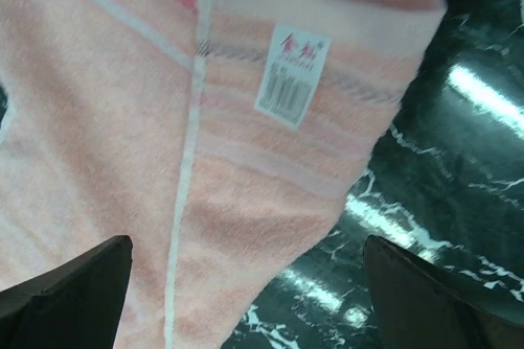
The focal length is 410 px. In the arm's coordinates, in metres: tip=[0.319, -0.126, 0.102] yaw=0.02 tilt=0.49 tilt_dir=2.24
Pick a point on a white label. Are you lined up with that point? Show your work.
White label: at (293, 80)
Spot straight below the gripper: (294, 161)
Offset right in the image ≈ -0.001 m
Offset up in the image ≈ 0.043 m
Image right, in the arm's axes = (cos(yaw), sin(yaw)) = (cos(0.02), sin(0.02)) = (1.000, 0.020)
Image up, in the arm's axes = (-sin(yaw), cos(yaw)) = (-0.020, 1.000)
Move = offset right * image right + offset up * image up = -0.001 * (1.000, 0.020) + 0.043 * (-0.020, 1.000) = (-0.002, 0.043) m
New position = tip + move = (0.319, -0.126) + (-0.002, 0.043) = (0.317, -0.083) m
Length of the move = sqrt((-0.002)^2 + 0.043^2) = 0.043 m
Lined up (within 0.02 m)? 0.043 >= 0.02, so no
